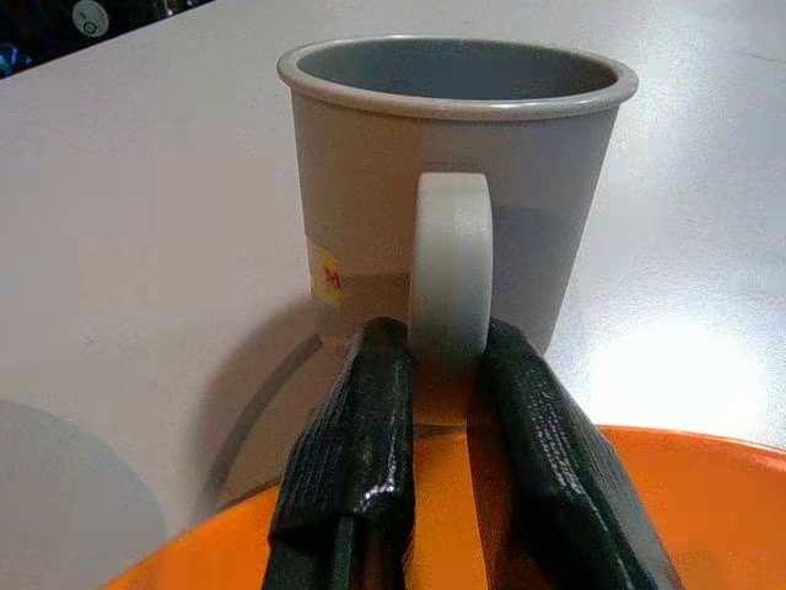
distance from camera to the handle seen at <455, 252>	8 cm
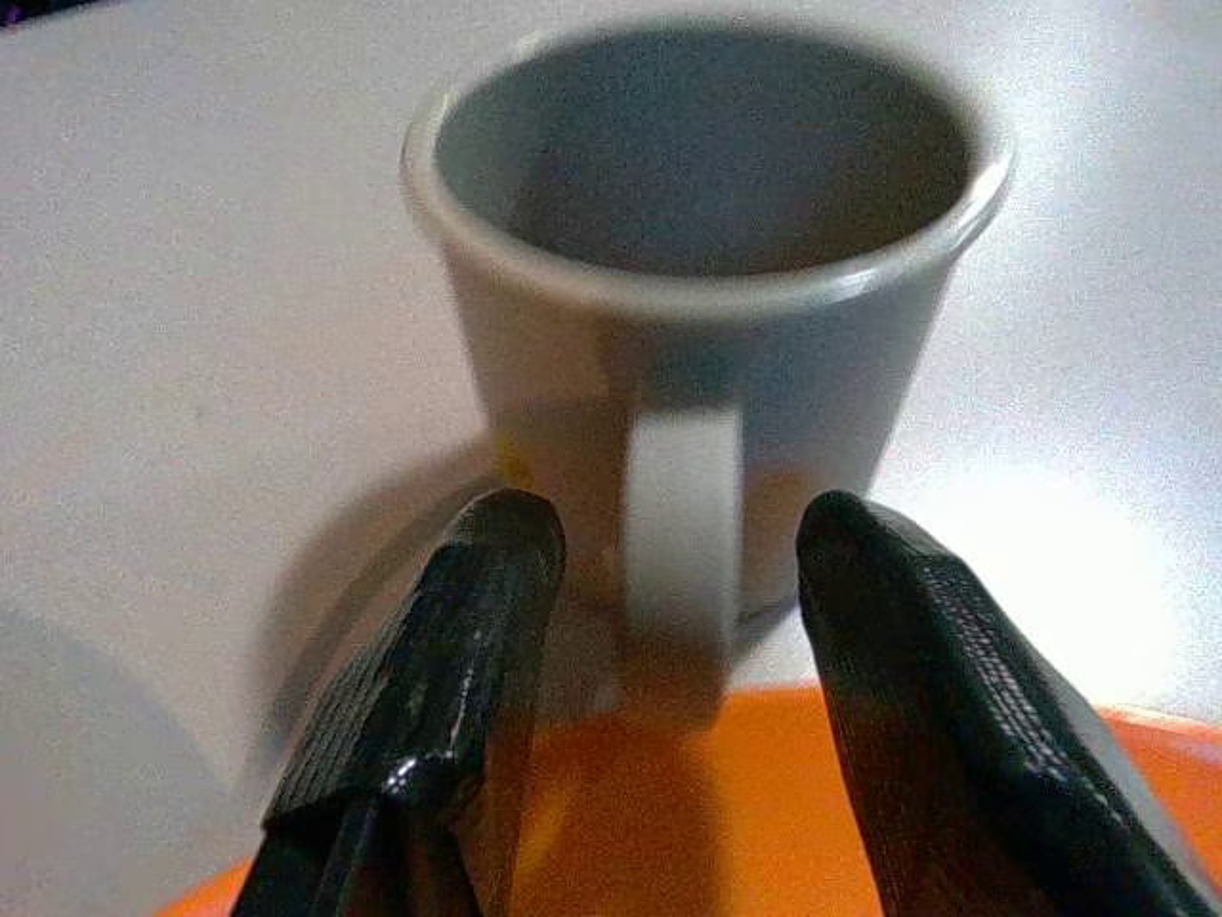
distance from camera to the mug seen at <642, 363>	10 cm
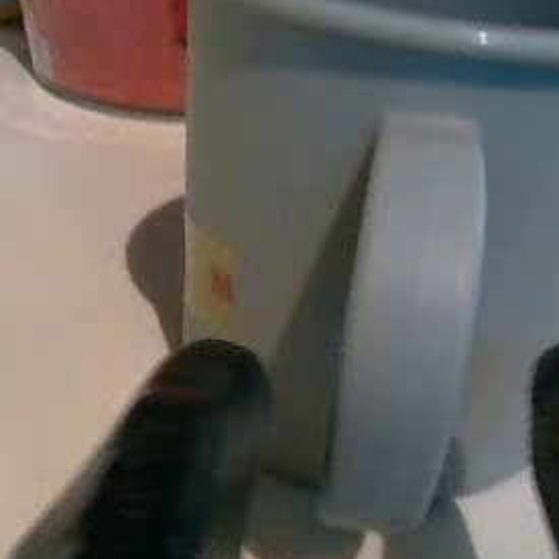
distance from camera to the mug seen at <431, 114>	11 cm
